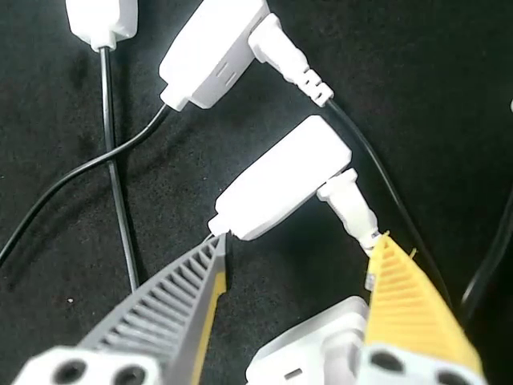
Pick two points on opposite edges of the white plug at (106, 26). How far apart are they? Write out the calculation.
Physical size ≈ 3.0 cm
Edge pixels: (70, 26), (136, 26)
Size in pixels = 136 - 70 = 66 px
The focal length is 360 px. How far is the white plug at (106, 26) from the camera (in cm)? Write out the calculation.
Distance from the camera = focal length × physical size / size in pixels = 360 × 3.0 / 66 = 16.4 cm
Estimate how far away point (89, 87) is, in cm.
18.0
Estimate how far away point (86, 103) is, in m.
0.179
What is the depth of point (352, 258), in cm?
14.1
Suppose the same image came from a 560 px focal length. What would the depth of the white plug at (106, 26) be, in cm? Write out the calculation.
Distance from the camera = focal length × physical size / size in pixels = 560 × 3.0 / 66 = 25.5 cm
